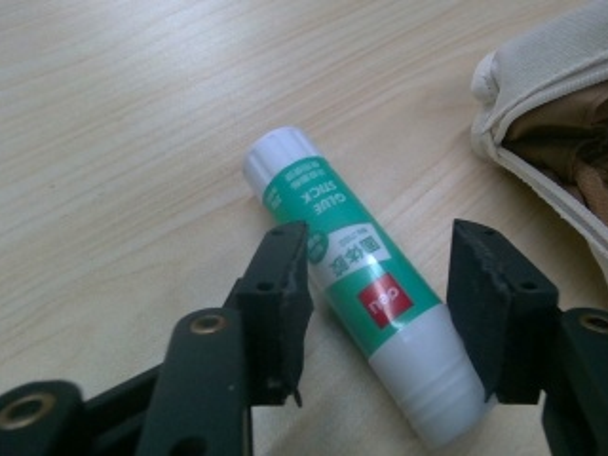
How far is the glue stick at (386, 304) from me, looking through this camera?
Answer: Relative to the camera, the glue stick at (386, 304) sits at a depth of 10.2 cm.
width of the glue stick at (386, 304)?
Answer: Edge to edge, the glue stick at (386, 304) spans 2.3 cm.
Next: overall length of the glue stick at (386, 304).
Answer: The true length of the glue stick at (386, 304), not its pixel size, is 9.8 cm.
